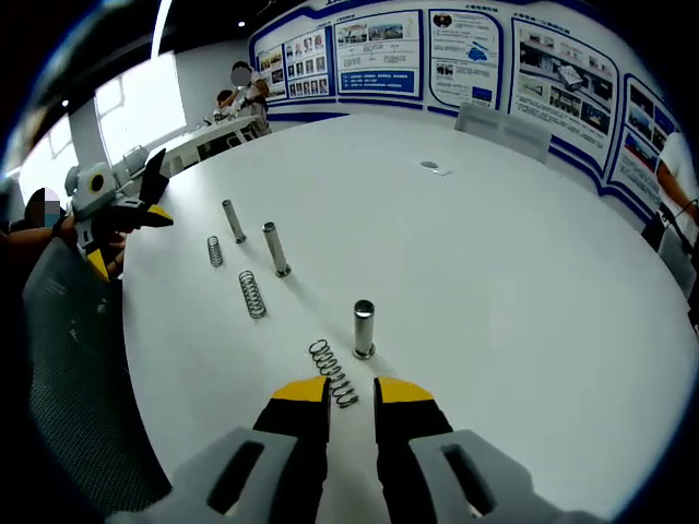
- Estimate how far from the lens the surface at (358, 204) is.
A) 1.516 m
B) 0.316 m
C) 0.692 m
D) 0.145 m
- B
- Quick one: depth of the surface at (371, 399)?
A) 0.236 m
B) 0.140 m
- B
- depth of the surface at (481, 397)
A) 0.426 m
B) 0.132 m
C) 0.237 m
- B
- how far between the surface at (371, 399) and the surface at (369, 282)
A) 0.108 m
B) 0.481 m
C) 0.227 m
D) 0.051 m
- A
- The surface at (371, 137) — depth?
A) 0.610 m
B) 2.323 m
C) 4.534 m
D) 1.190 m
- A
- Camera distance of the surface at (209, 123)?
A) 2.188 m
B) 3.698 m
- A
